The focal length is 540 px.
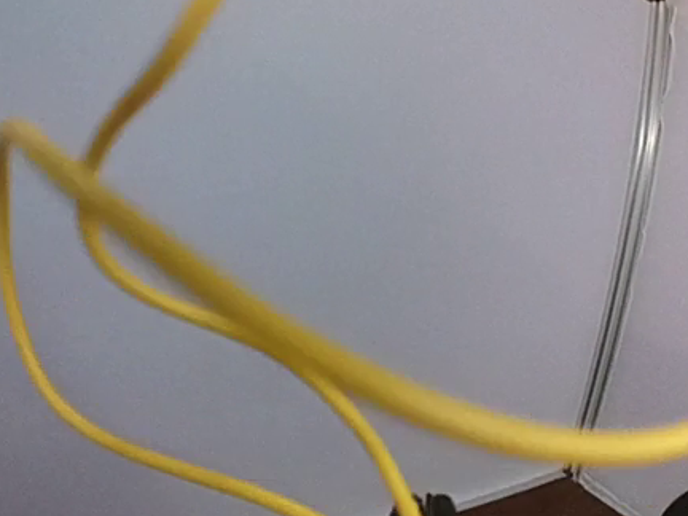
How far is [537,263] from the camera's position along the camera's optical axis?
822 millimetres

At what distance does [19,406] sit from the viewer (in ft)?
1.820

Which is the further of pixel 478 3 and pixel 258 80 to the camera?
pixel 478 3

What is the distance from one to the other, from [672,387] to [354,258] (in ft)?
2.005

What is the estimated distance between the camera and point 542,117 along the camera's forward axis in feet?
2.482

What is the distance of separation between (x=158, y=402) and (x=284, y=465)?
0.672ft

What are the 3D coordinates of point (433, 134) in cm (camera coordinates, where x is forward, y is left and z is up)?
(69.1, -11.8, 16.4)

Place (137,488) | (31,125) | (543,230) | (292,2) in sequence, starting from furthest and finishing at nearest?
1. (543,230)
2. (137,488)
3. (292,2)
4. (31,125)

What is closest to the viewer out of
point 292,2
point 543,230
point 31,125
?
point 31,125

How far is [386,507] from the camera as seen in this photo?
0.810 metres

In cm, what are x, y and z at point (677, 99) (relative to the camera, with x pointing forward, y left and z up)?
(79.1, -58.5, 28.2)

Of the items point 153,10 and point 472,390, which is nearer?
point 153,10

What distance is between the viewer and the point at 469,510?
2.750ft

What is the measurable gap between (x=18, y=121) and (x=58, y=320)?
0.222 meters

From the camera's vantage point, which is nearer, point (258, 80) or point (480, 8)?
point (258, 80)

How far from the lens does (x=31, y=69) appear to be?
1.581 feet

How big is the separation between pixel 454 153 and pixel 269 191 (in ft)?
0.857

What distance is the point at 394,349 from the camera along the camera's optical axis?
746 mm

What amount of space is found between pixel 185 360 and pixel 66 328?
15.0 cm

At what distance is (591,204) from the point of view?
2.765 feet

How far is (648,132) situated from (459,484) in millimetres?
717

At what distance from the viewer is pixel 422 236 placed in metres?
0.723

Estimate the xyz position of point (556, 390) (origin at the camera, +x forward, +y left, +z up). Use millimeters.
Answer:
(917, -388, -250)
